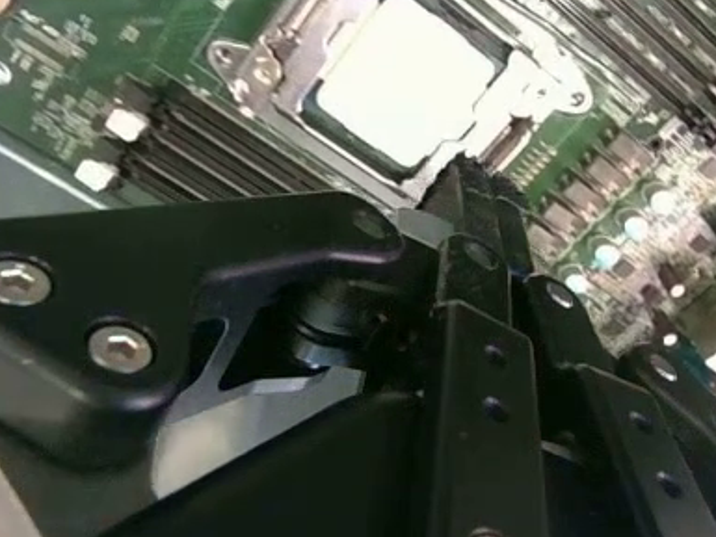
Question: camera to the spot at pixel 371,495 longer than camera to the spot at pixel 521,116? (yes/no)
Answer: no

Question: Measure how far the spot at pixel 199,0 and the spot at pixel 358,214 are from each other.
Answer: around 0.134 m

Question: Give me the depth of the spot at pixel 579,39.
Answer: around 0.215 m

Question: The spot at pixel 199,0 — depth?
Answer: around 0.217 m

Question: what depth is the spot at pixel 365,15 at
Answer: around 0.209 m

